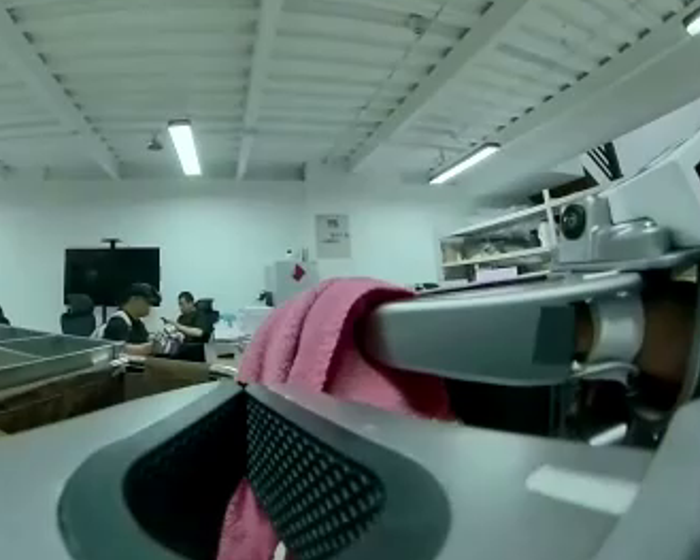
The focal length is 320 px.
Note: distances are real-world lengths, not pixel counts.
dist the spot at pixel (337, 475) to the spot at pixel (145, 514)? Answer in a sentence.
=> The segment joining the spot at pixel (337, 475) and the spot at pixel (145, 514) has a length of 4.5 cm.
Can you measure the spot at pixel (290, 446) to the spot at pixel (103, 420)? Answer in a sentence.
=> The spot at pixel (290, 446) and the spot at pixel (103, 420) sit about 5.2 cm from each other.
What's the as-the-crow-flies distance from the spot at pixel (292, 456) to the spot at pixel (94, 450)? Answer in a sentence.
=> As the crow flies, the spot at pixel (292, 456) to the spot at pixel (94, 450) is 5.1 cm.
